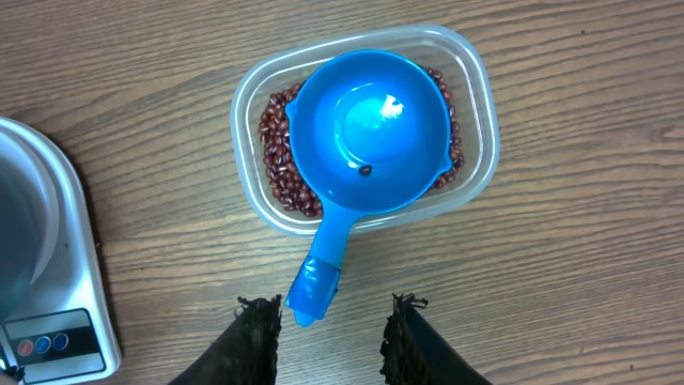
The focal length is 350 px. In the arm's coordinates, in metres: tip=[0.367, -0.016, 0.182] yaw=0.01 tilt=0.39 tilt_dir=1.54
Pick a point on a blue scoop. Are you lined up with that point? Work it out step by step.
Blue scoop: pixel (367, 111)
Spot straight below the gripper: (337, 244)
Gap right in the image ≈ 0.019 m
Gap up in the image ≈ 0.079 m
Image right, in the arm's axes = (cos(yaw), sin(yaw)) = (cos(0.01), sin(0.01)) = (1.000, 0.010)
Image up, in the arm's axes = (-sin(yaw), cos(yaw)) = (-0.010, 1.000)
Move = gap right × image right + gap up × image up = 0.019 × (1.000, 0.010) + 0.079 × (-0.010, 1.000) = (0.018, 0.079) m
Target = tip + move = (0.367, -0.016) + (0.018, 0.079) = (0.385, 0.063) m
Length of the move = √(0.018² + 0.079²) = 0.081 m
Lined up (within 0.02 m)? 0.081 ≥ 0.02, so no
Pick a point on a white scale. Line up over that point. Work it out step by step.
White scale: pixel (58, 340)
Spot straight below the gripper: (337, 244)
Gap right in the image ≈ -0.219 m
Gap up in the image ≈ -0.091 m
Image right, in the arm's axes = (cos(yaw), sin(yaw)) = (cos(0.01), sin(0.01)) = (1.000, 0.010)
Image up, in the arm's axes = (-sin(yaw), cos(yaw)) = (-0.010, 1.000)
Move = gap right × image right + gap up × image up = -0.219 × (1.000, 0.010) + (-0.091) × (-0.010, 1.000) = (-0.218, -0.093) m
Target = tip + move = (0.367, -0.016) + (-0.218, -0.093) = (0.149, -0.109) m
Length of the move = √((-0.218)² + (-0.093)²) = 0.237 m
Lined up to begin with (within 0.02 m)? 0.237 ≥ 0.02, so no
